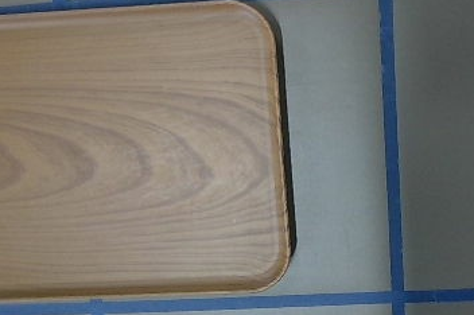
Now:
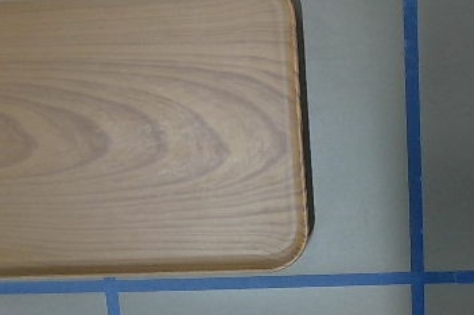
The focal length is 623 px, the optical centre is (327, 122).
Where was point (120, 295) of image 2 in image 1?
out of view
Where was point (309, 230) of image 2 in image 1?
[291, 251]
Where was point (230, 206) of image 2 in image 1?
[214, 228]
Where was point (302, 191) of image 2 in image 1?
[283, 213]
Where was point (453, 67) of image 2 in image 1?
[429, 91]
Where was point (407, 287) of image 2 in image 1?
[388, 306]
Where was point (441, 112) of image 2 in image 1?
[418, 135]
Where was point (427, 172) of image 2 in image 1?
[406, 194]
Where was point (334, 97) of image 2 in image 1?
[314, 121]
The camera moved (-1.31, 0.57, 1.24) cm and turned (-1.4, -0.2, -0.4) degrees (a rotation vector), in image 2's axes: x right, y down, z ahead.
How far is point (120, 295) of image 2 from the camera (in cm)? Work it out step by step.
Match in image 1: out of view, so can't triangulate
Estimated depth ≈ 49.7 cm
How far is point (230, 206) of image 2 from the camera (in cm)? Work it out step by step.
Match in image 1: (214, 228)
Lens distortion: small
With the camera's turn undone = (214, 228) rotated by (1.4, 0.2, 0.4) degrees = (216, 212)
Shift in x = 216 − 230 = -14 px
Pixels from centre = 216 − 327 = -111 px
Depth = (focal length × move right − pixels from centre × move ahead) / shift = (623 × (-1.31) − (-111) × 1.24) / (-14) = (-816.13 − (-137.64)) / (-14) = -678.49 / (-14) = 48.5 cm
